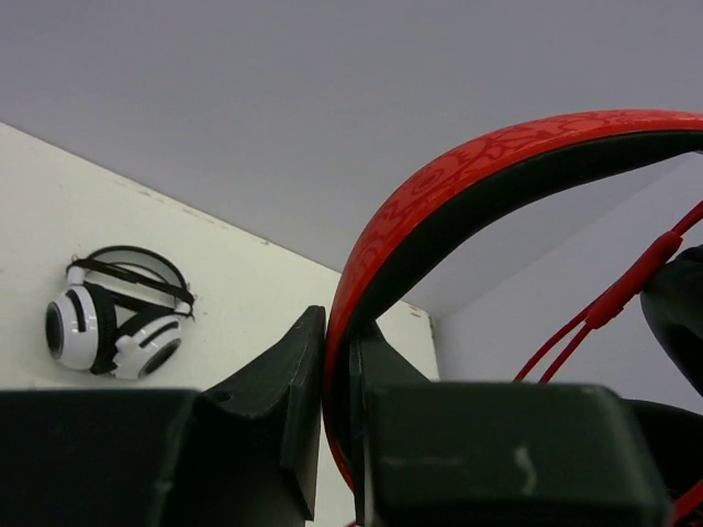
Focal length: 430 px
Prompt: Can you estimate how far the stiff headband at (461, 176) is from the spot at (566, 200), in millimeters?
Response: Approx. 809 millimeters.

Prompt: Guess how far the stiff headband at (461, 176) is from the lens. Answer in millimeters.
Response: Approx. 98 millimeters.

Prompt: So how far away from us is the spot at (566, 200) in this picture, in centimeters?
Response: Approx. 81 centimeters.

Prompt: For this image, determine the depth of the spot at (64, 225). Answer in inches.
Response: Approx. 24 inches.

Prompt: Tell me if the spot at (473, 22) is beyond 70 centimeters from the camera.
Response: No.

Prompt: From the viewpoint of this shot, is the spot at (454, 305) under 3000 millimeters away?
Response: Yes.

